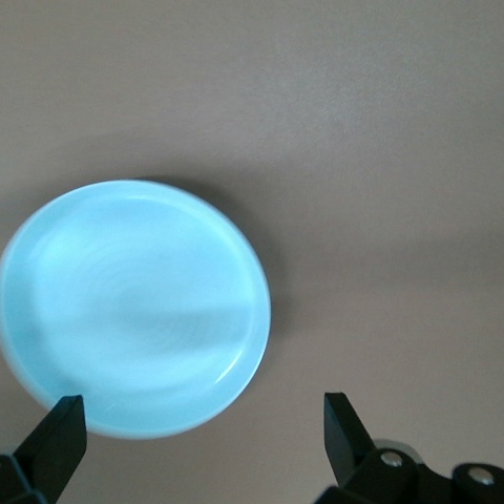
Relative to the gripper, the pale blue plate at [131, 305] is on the left.
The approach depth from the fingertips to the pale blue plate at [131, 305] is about 0.133 m.
